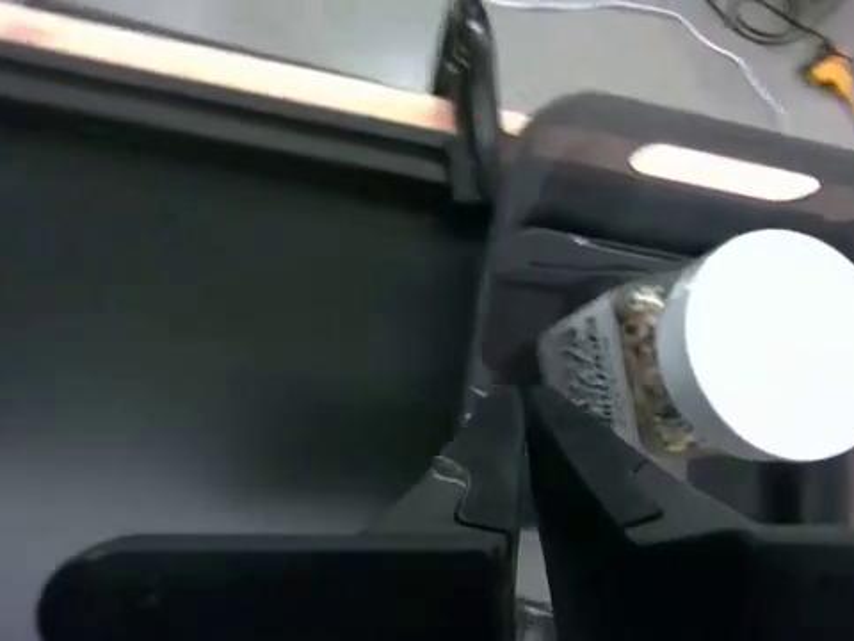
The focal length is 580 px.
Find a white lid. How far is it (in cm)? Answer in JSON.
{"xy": [776, 357], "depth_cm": 10.6}
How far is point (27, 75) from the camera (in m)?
0.190
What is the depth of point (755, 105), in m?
1.285
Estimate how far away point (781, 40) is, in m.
1.333
